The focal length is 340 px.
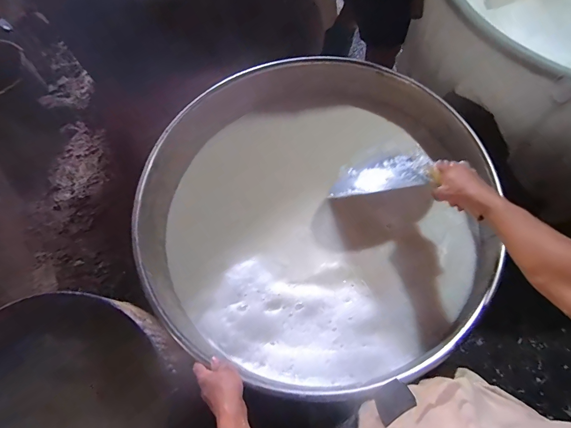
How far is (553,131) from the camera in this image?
2.272ft

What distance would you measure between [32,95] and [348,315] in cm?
187.0

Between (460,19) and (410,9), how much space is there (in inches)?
7.14

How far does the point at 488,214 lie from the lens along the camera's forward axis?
52.3cm

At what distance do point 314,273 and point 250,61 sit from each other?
3.354 feet

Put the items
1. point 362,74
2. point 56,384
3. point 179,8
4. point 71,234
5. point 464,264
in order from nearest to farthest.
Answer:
1. point 464,264
2. point 362,74
3. point 56,384
4. point 179,8
5. point 71,234

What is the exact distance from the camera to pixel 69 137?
1.80 meters

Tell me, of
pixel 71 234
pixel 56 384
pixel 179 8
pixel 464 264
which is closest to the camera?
pixel 464 264

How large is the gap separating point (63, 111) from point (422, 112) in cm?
177.1

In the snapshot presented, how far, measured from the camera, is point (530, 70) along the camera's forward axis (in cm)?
64.5

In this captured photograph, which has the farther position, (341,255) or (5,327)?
(5,327)

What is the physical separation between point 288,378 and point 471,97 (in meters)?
0.77

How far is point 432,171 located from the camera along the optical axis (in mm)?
650

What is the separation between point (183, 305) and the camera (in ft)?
2.56

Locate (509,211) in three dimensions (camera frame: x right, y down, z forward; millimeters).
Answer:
(349, -3, 495)

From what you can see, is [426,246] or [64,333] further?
[64,333]

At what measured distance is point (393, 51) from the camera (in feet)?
3.31

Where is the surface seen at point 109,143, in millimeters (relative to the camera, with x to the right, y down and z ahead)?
(-899, -367, 1834)

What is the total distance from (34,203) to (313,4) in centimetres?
149.4

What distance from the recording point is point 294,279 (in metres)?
0.78

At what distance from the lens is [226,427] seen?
482 millimetres

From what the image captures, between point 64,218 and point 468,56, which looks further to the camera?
point 64,218

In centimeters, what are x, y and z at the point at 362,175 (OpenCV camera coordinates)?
(16.9, -8.3, 71.2)
